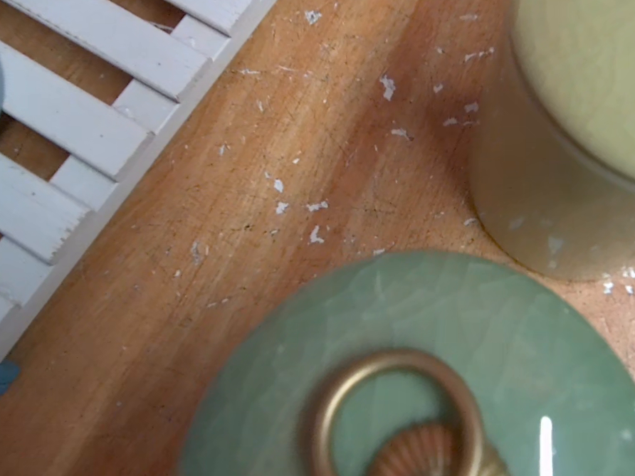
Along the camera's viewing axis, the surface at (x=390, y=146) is 18 centimetres out.
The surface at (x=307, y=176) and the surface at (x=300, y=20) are 7 centimetres apart.
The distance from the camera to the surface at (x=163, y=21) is 20 centimetres.
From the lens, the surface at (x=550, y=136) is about 10 centimetres away.
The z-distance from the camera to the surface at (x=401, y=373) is 6 centimetres.
